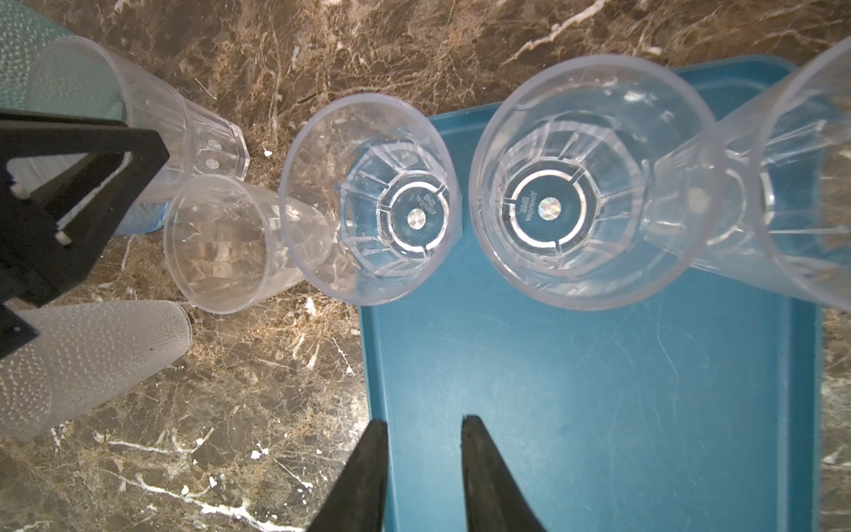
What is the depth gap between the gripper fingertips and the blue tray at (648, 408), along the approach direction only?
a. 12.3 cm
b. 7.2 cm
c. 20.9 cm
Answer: b
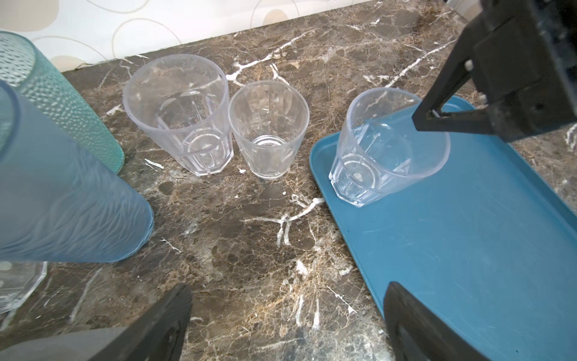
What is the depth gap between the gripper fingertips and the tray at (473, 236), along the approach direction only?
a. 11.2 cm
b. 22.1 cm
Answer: a
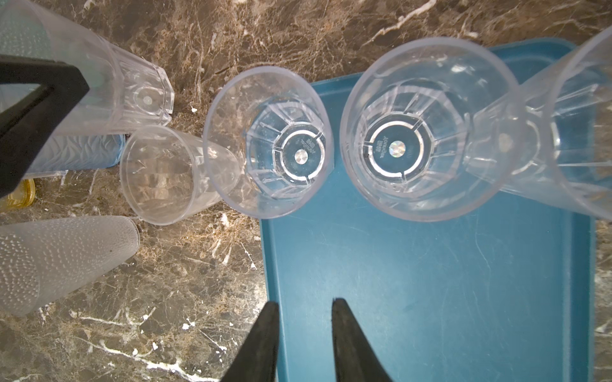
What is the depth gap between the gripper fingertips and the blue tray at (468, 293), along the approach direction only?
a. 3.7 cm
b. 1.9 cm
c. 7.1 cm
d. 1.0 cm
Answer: c
